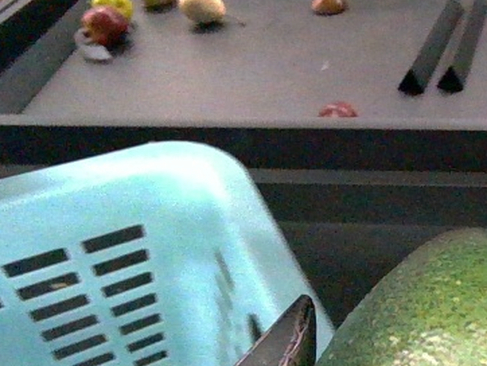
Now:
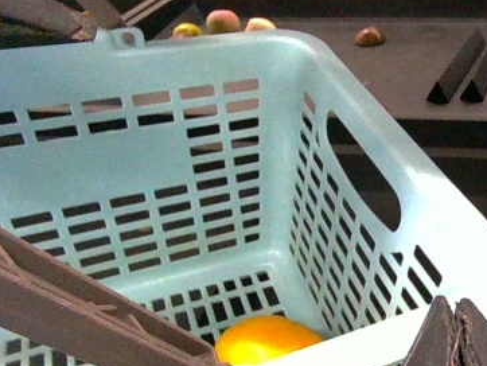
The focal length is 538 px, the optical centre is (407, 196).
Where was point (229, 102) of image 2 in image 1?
[97, 264]
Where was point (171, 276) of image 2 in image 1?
out of view
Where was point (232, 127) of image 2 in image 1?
[108, 292]
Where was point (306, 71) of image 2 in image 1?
[216, 219]
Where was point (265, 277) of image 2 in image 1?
out of view
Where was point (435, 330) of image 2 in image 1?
on the gripper
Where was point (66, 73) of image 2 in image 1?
out of view
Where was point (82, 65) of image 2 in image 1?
out of view
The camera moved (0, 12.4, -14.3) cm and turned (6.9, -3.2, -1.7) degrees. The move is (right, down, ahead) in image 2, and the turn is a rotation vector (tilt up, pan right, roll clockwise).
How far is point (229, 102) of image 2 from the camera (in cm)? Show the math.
Same point in image 1: (97, 264)
Lens distortion: small
Corrected for the turn = (97, 264) rotated by (-6.9, 3.2, 1.7) degrees = (127, 319)
Shift in y = 319 − 102 = 217 px
Pixels from centre = 319 − 196 = 123 px
Depth = (focal length × move down − pixels from centre × move ahead) / shift = (538 × 12.4 − 123 × (-14.3)) / 217 = (6671.2 − (-1758.9)) / 217 = 8430.1 / 217 = 38.8 cm
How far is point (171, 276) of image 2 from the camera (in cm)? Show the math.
Same point in image 1: out of view, so can't triangulate
Depth ≈ 43.5 cm
